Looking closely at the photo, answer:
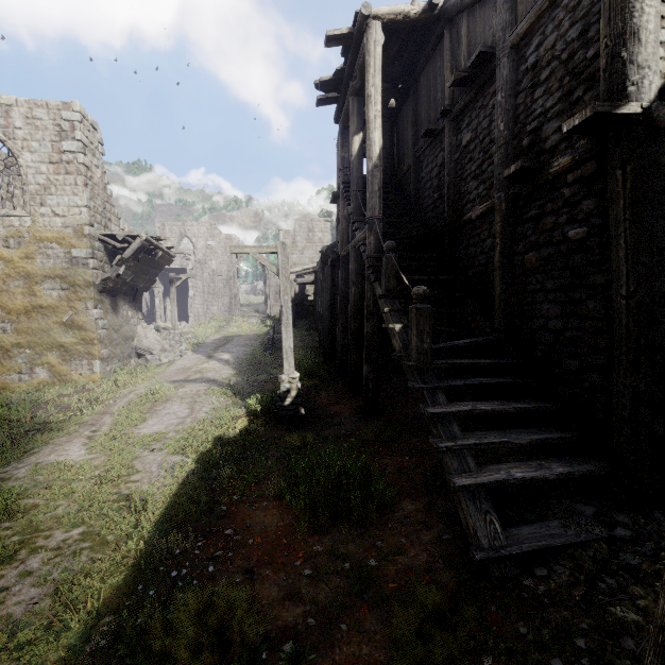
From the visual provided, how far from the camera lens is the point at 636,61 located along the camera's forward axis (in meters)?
4.10

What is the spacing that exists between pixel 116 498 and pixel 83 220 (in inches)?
503

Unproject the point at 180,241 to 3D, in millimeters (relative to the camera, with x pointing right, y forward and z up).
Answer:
(-16622, 37062, 9934)

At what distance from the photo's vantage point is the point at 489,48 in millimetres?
6837

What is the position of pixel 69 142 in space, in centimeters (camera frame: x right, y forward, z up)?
(-1046, 1350, 755)

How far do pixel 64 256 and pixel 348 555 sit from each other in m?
15.7

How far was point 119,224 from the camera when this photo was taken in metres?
17.1

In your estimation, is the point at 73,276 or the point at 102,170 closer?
the point at 73,276

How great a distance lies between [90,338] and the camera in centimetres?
1405

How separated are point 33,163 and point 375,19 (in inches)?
540

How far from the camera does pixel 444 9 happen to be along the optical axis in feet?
29.0

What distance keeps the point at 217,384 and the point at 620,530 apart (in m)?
11.9

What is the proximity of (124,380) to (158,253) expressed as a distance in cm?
692

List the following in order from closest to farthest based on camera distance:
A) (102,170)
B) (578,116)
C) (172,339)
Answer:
(578,116), (102,170), (172,339)

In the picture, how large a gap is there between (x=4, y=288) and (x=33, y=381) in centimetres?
383

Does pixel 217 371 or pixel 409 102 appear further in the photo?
pixel 217 371

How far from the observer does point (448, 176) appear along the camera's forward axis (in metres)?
9.00

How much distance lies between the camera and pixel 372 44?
347 inches

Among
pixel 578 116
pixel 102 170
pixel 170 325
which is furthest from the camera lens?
pixel 170 325

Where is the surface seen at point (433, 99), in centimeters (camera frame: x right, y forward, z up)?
(300, 1002, 690)

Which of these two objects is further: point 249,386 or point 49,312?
point 49,312

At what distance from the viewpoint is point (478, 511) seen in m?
4.14

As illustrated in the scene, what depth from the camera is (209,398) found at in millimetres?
11080
